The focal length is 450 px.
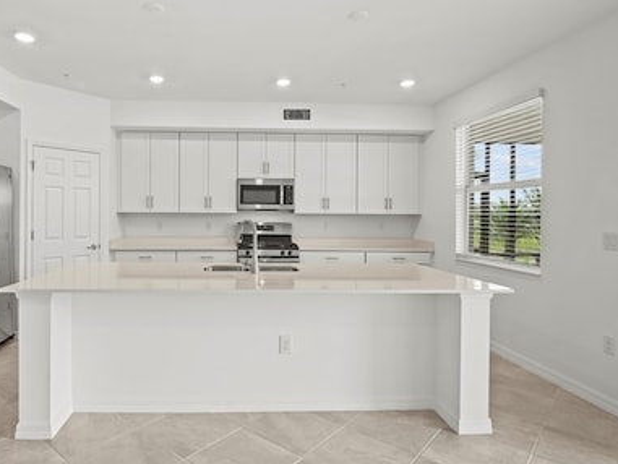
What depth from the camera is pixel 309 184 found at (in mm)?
5544

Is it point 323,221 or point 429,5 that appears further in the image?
point 323,221

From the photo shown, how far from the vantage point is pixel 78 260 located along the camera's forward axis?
4525 millimetres

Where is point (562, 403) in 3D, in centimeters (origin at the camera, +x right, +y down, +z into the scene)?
(160, 110, 328)

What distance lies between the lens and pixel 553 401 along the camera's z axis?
10.8 feet

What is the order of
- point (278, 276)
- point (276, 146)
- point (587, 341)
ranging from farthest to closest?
point (276, 146), point (587, 341), point (278, 276)

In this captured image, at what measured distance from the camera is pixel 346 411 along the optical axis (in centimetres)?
290

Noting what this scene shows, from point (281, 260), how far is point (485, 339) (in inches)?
118

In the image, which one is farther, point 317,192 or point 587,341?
point 317,192

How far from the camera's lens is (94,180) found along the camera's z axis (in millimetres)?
4704

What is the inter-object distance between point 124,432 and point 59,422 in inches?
14.9

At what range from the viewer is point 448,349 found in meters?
2.86

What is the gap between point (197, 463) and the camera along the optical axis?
7.10ft

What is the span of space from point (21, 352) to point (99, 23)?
84.1 inches

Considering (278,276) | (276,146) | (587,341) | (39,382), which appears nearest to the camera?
(39,382)

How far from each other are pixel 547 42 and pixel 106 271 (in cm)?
356

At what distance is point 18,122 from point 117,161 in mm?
1281

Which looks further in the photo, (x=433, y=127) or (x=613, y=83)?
(x=433, y=127)

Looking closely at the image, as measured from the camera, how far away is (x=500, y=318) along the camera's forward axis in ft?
14.1

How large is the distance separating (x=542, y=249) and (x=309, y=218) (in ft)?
9.03

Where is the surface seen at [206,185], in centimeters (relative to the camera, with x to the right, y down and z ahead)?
(-125, -56, 528)

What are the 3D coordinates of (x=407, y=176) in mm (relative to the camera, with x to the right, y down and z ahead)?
(1171, -704, 5800)

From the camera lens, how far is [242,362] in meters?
2.79
